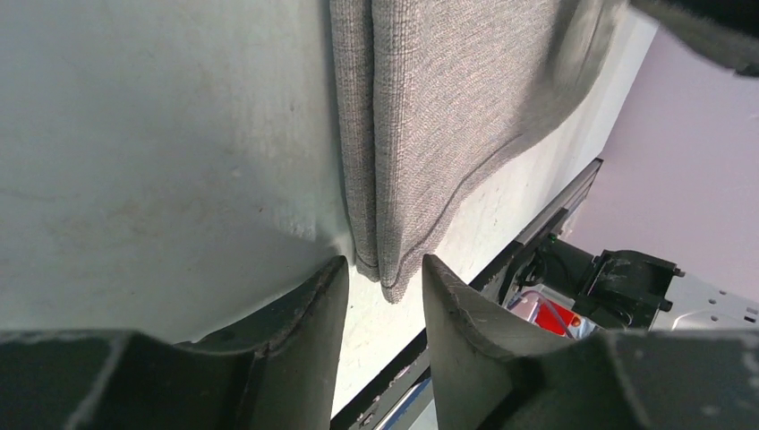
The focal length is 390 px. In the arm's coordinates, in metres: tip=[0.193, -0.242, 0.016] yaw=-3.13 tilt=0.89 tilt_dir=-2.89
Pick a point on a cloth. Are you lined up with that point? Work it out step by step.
Cloth: pixel (467, 73)
Where the gripper would land if it went straight down: (376, 262)
Offset right in the image ≈ 0.065 m
Offset up in the image ≈ 0.054 m
Image right, in the arm's axes = (cos(yaw), sin(yaw)) = (cos(-3.13), sin(-3.13)) = (-1.000, -0.012)
Image up, in the arm's axes = (-sin(yaw), cos(yaw)) = (0.012, -1.000)
Move = offset right × image right + offset up × image up = 0.065 × (-1.000, -0.012) + 0.054 × (0.012, -1.000) = (-0.064, -0.055) m
New position = tip + move = (0.193, -0.242) + (-0.064, -0.055) = (0.129, -0.297) m
Distance to move = √((-0.064)² + (-0.055)²) = 0.084 m
Lined up (within 0.02 m)? 0.084 ≥ 0.02, so no
